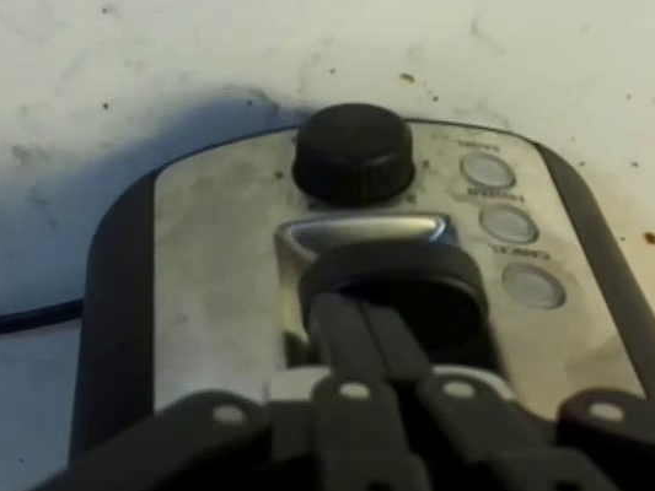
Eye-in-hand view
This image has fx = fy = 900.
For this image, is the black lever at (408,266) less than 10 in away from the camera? yes
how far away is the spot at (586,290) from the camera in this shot The spot at (586,290) sits about 7.8 in away.
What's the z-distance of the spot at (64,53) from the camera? I'd estimate 9.3 in.
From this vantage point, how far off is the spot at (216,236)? I'd say 8.2 in.
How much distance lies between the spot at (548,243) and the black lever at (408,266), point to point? My estimate is 1.4 in.
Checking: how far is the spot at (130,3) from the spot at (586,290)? roughly 5.1 in
